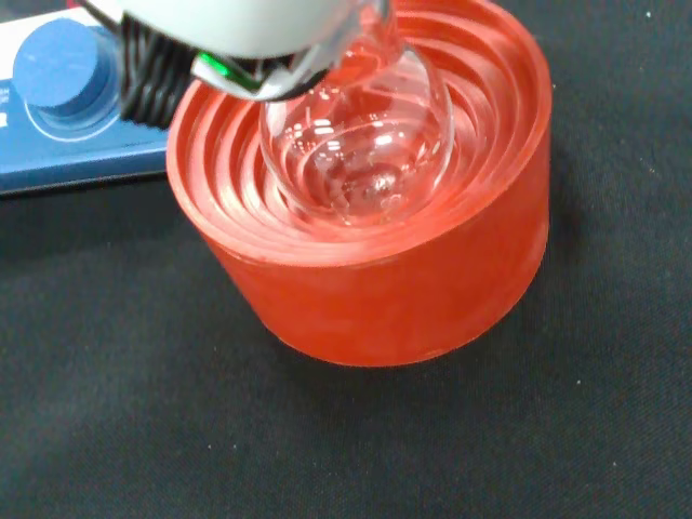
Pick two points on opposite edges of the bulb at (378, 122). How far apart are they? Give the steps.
Actual size ≈ 4.8 cm
Edge pixels: (290, 206), (435, 69)
Size in pixels = √((435 − 290)² + (206 − 69)²) = 199 px
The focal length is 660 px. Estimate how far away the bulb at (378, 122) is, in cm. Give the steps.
Distance = focal length × actual size / size in pixels = 660 × 4.8 / 199 = 15.9 cm
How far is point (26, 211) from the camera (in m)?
0.235
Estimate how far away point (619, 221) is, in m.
0.180
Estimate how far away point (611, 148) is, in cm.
19.4
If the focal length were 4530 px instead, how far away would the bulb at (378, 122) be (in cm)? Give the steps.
Distance = focal length × actual size / size in pixels = 4530 × 4.8 / 199 = 109.3 cm
